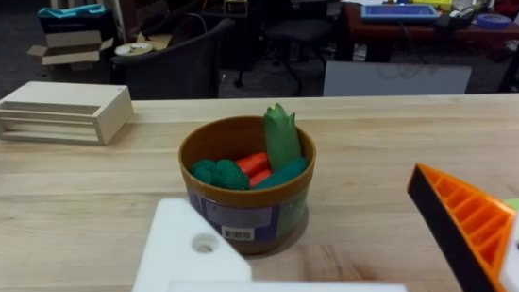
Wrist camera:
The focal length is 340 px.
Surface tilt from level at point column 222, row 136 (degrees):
87°
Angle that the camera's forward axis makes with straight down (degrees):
57°
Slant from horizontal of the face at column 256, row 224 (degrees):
86°
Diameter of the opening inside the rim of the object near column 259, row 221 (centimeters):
13.0 centimetres
